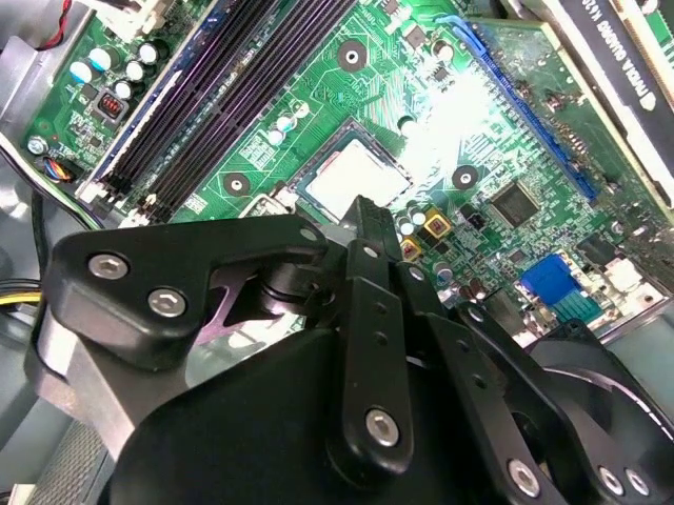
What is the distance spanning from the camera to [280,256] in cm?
10.5

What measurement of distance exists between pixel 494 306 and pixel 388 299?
149 millimetres

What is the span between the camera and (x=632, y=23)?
3.92 inches

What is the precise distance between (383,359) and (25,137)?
0.610ft

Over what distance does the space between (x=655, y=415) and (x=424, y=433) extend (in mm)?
111

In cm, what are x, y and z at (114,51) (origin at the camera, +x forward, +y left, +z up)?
(15.7, 8.5, 7.6)

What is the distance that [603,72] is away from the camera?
0.105m

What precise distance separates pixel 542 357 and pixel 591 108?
0.358 ft

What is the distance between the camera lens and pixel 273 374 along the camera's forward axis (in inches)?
2.82

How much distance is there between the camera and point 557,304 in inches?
7.86

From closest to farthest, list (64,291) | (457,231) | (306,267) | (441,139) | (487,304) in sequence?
1. (64,291)
2. (306,267)
3. (441,139)
4. (457,231)
5. (487,304)

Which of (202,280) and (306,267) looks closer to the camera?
(202,280)

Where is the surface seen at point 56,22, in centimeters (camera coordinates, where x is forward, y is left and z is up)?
(16.3, 11.1, 9.0)

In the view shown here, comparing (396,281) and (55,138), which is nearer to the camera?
(396,281)

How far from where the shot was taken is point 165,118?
16.9 centimetres

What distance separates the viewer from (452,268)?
0.220 m

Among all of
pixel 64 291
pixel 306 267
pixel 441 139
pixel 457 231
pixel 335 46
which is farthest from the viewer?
pixel 457 231

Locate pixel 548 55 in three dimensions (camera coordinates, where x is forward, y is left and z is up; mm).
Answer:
(107, -55, 51)

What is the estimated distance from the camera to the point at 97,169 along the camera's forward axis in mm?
157

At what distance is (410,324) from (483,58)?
0.111m

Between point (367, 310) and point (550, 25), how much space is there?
0.085 meters

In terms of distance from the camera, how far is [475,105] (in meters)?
0.177

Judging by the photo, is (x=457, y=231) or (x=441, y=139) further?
(x=457, y=231)
